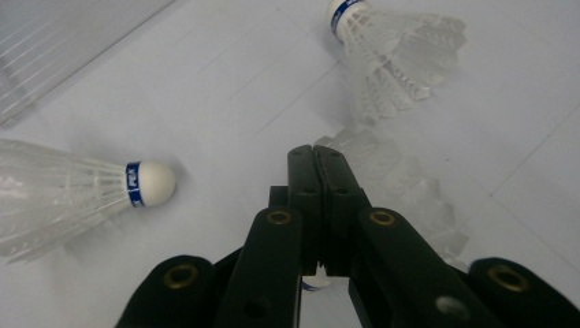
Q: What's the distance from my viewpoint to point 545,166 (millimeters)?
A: The camera is 169 millimeters from point 545,166.
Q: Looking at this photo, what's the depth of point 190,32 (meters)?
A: Maybe 0.208 meters.
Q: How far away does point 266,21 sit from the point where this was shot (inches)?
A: It's about 8.1 inches away.
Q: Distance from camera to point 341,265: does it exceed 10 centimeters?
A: Nope.
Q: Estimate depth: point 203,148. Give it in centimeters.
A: Depth: 18.5 centimeters.
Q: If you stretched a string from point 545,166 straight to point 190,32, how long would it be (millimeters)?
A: Around 238 millimeters.
